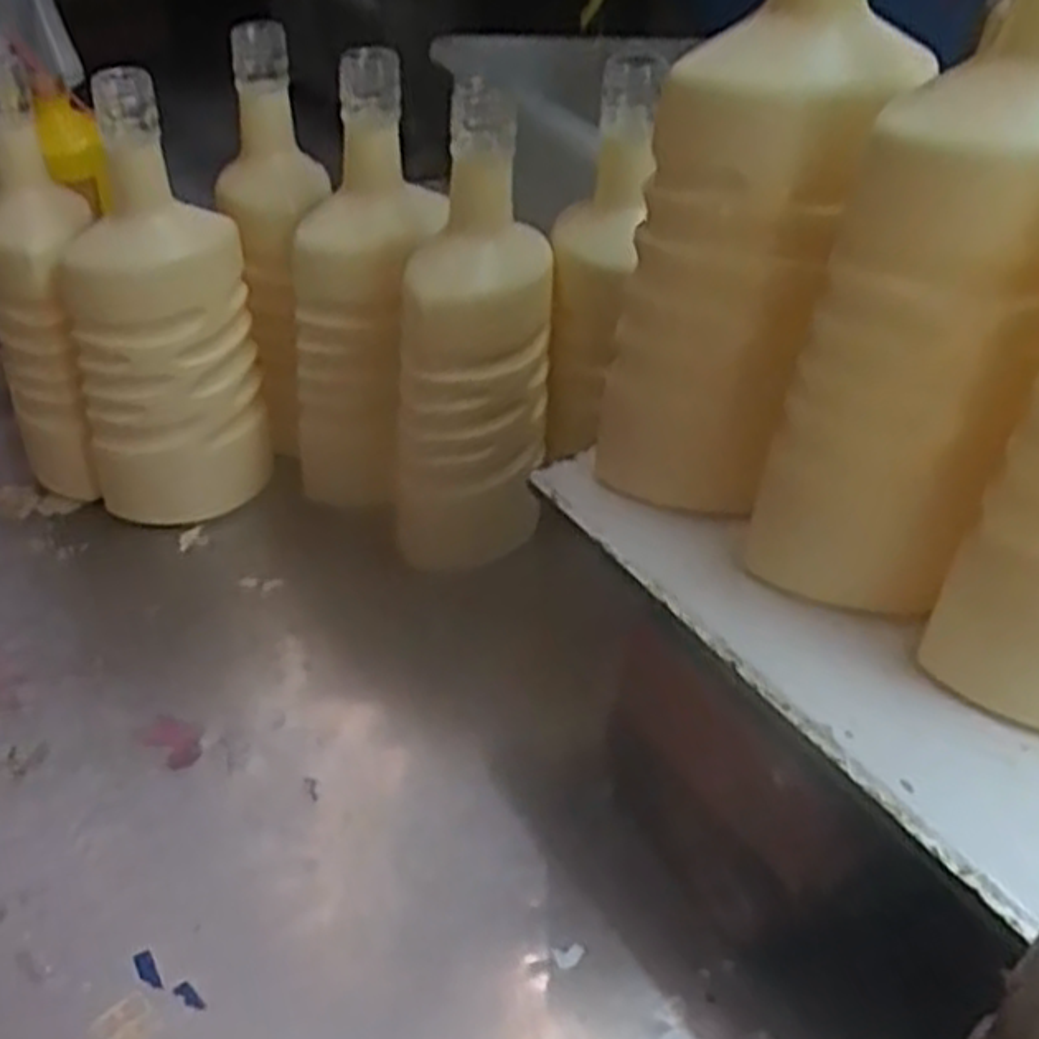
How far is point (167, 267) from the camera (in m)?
0.612
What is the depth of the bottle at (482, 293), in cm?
60.0
